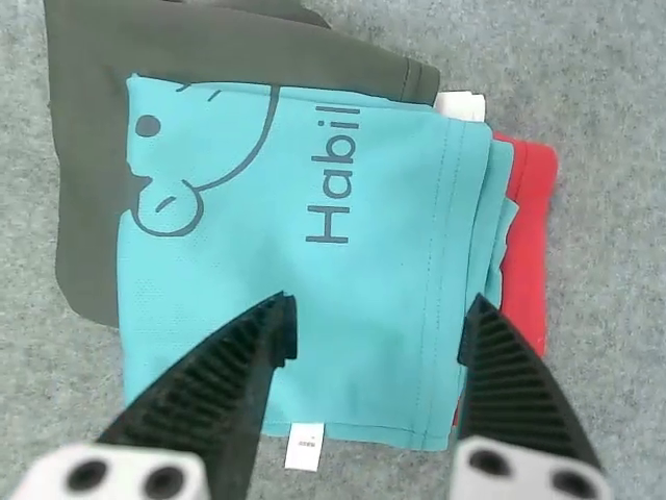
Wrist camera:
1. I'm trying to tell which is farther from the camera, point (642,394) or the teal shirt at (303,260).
point (642,394)
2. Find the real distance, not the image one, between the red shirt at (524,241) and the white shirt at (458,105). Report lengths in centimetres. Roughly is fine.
8 centimeters
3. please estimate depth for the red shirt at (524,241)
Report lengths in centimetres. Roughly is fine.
25 centimeters
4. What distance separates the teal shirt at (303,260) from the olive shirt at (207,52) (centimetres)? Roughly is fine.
11 centimeters
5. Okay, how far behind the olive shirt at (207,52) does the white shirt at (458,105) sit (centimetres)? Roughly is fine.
4 centimeters
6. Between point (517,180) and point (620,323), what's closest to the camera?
point (517,180)
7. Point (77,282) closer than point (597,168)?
yep
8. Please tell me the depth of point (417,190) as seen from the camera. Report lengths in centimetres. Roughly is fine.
21 centimeters
